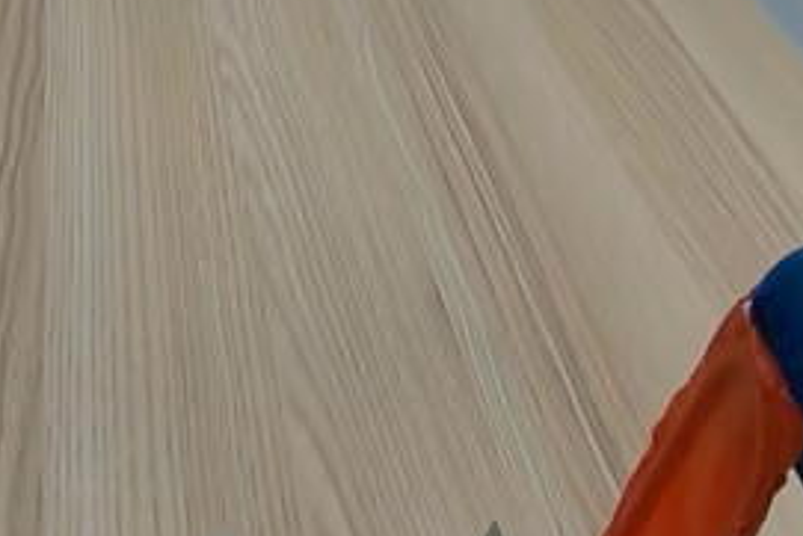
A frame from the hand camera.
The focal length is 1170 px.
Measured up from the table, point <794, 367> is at 20.9cm.
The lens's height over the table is 27.7cm.
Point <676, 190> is 0.0cm above the table.
